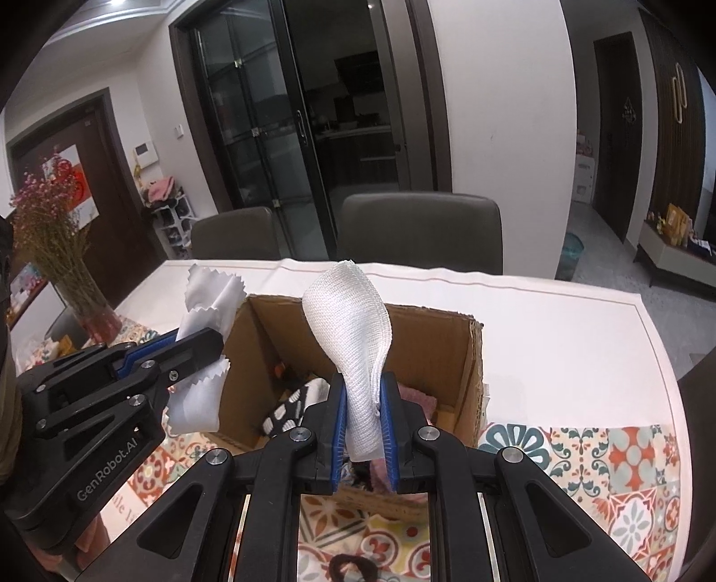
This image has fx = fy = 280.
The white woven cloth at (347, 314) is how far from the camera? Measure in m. 0.121 metres
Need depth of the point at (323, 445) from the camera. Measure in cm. 7.4 centimetres
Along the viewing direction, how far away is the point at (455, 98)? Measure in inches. 33.7 inches
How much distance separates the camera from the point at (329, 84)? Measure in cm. 136.4 centimetres
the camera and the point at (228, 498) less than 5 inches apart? yes
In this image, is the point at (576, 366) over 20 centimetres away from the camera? yes
